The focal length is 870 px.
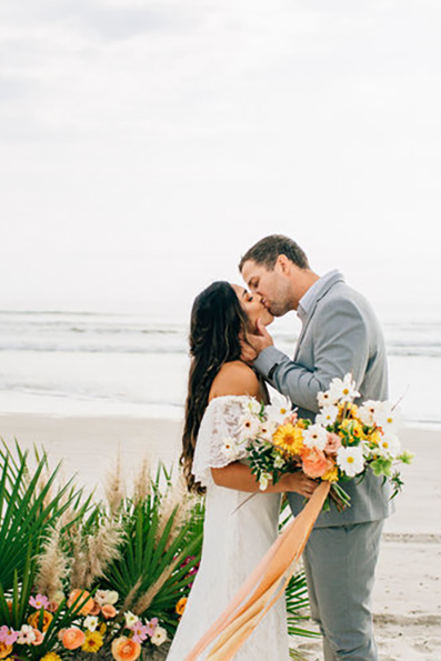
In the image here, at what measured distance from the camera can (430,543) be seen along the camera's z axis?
793 centimetres

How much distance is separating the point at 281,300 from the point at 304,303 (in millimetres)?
229

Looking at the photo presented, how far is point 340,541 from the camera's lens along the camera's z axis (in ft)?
11.9

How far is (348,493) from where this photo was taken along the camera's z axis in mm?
3652

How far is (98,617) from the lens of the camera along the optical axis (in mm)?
4641

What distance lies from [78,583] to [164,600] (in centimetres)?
50

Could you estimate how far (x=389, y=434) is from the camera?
338 centimetres

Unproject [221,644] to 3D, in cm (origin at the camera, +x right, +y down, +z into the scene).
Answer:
(0, 116, 316)

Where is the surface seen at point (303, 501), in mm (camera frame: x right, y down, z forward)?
(356, 731, 3687)

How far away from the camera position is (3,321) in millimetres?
40984

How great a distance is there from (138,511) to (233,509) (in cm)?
110

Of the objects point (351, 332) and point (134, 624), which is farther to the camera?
point (134, 624)

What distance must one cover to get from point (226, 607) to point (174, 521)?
104 centimetres

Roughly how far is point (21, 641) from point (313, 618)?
1498 millimetres

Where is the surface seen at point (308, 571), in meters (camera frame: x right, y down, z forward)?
(0.39, 1.07, 3.81)

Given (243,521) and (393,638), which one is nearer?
(243,521)

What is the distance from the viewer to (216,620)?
142 inches

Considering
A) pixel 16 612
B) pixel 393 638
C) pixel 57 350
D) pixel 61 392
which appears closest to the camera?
pixel 16 612

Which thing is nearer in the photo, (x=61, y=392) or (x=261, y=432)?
(x=261, y=432)

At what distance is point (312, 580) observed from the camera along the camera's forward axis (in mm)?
3760

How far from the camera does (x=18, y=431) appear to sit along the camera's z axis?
13881 millimetres

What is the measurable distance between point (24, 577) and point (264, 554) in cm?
129

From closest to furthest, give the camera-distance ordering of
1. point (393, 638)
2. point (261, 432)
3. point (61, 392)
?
point (261, 432) → point (393, 638) → point (61, 392)
